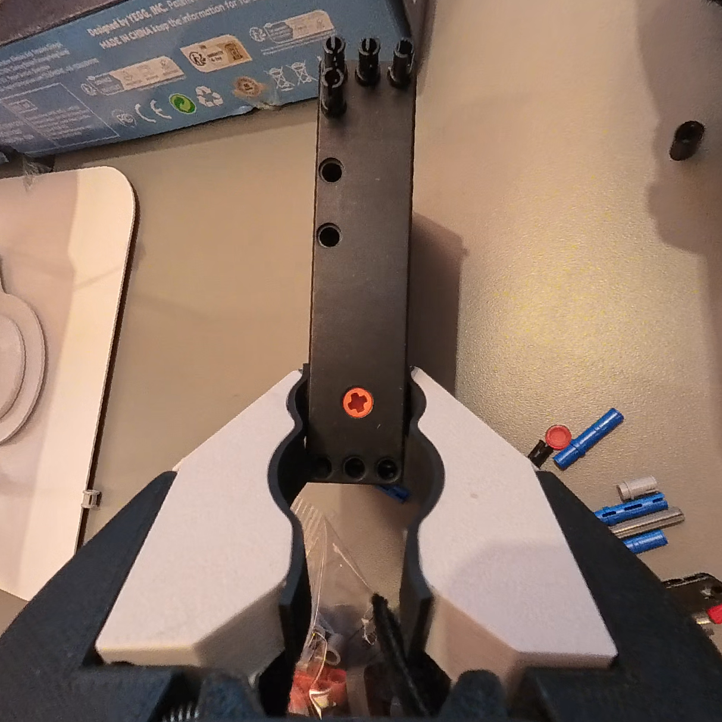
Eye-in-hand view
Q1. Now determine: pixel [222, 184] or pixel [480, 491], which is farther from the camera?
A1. Pixel [222, 184].

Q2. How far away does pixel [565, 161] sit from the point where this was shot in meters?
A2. ~0.175m.

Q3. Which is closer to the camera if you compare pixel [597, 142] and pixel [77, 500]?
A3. Pixel [597, 142].

